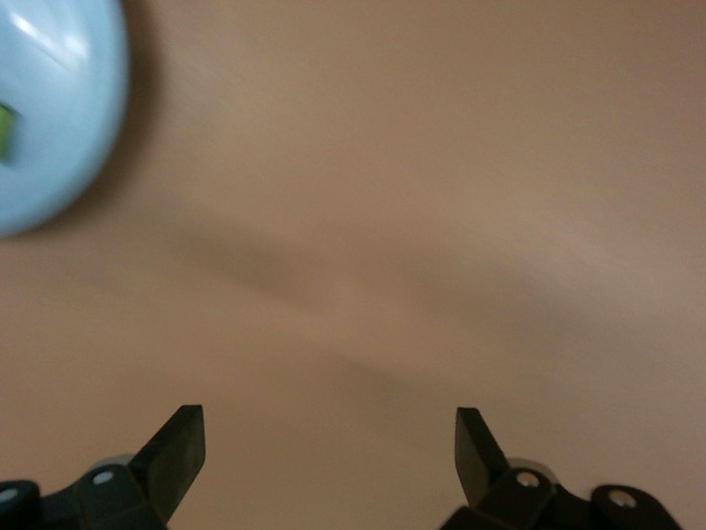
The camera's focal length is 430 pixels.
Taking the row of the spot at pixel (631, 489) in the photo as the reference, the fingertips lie above it.
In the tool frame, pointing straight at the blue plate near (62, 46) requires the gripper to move up.
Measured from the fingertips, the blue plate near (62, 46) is 24 centimeters away.
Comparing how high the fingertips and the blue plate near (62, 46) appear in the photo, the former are lower.
